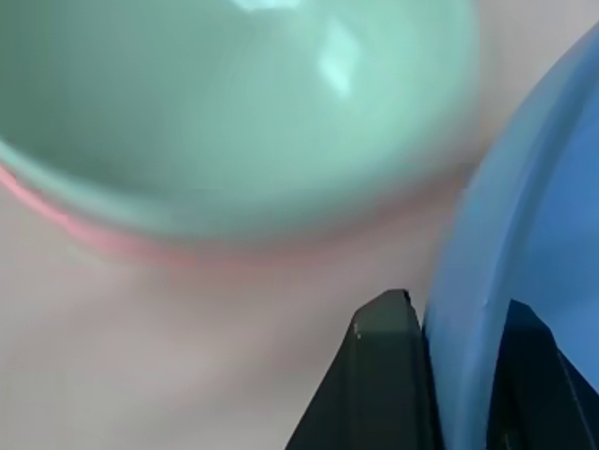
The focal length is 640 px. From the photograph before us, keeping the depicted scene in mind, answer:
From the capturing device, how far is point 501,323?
0.204ft

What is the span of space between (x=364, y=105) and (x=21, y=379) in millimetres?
134

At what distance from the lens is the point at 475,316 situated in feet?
0.207

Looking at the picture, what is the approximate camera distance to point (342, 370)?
7.4cm

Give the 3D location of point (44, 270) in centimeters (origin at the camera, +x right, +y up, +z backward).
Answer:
(-7.7, -1.4, -20.1)

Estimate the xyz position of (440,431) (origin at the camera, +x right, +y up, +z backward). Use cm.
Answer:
(1.5, -2.2, -6.6)

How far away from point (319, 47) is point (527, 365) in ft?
0.555

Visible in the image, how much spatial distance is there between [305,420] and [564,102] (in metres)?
0.043

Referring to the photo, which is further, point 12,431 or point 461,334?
point 12,431

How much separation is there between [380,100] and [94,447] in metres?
0.138

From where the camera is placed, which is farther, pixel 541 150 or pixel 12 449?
pixel 12 449

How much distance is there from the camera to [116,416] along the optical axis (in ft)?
0.628

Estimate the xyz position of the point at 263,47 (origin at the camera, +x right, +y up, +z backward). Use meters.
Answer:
(-0.012, 0.059, -0.217)

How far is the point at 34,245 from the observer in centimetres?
20.2

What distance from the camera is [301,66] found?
0.711 feet

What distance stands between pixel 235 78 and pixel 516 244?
0.541 feet

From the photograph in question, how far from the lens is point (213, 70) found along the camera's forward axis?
0.212 m

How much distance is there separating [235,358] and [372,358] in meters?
0.135

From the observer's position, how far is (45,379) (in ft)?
0.632

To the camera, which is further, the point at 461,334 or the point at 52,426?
the point at 52,426

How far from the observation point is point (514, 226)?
62 mm
